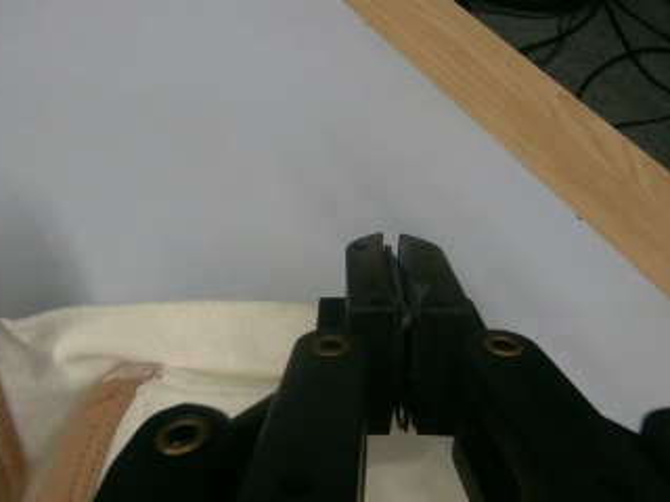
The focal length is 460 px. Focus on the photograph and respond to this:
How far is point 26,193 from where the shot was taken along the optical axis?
0.248 metres

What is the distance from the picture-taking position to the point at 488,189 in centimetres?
25.9

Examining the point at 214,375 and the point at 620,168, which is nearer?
the point at 214,375

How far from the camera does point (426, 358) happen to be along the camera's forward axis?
78 mm

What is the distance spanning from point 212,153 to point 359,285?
20.3 cm

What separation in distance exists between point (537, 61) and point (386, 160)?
1238 mm

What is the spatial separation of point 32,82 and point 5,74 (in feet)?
0.064

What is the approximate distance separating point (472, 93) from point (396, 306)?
0.943ft

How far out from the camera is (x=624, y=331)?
0.726 feet

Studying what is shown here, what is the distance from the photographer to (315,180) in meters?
0.258

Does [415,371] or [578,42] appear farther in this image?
[578,42]

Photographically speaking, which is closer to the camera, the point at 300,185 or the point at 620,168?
the point at 300,185

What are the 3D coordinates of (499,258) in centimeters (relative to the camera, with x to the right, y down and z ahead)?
(8.6, 0.4, 23.7)

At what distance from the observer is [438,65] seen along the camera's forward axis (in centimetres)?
33.7

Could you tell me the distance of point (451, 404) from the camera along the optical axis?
7.8cm

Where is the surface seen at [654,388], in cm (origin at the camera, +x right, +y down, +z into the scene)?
(15.0, 6.4, 20.9)

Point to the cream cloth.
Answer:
(172,346)

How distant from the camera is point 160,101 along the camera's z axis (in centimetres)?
28.2
